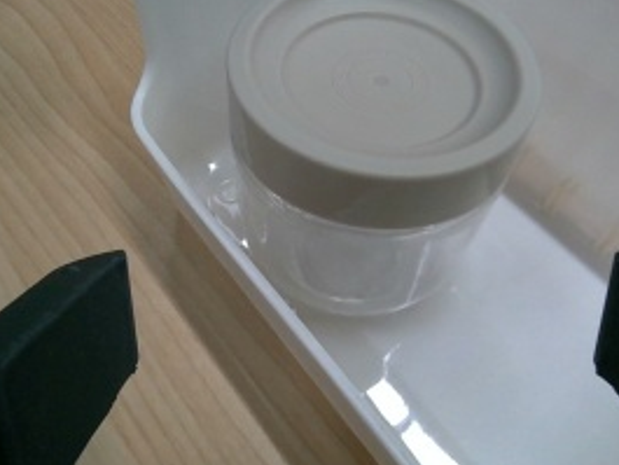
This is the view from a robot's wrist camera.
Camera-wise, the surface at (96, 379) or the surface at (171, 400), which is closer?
The surface at (96, 379)
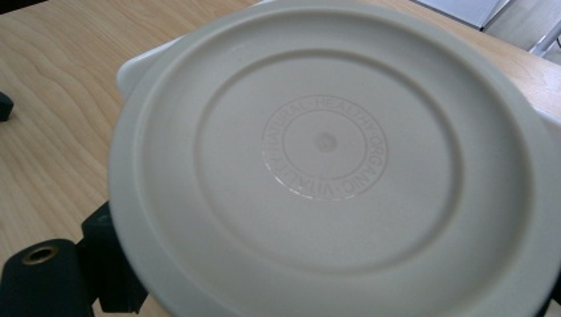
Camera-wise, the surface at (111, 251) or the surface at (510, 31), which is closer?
The surface at (111, 251)
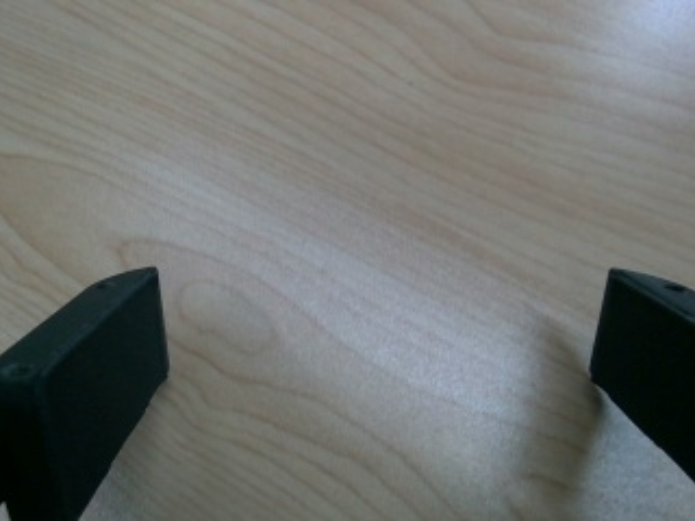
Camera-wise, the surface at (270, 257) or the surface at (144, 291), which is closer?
The surface at (144, 291)
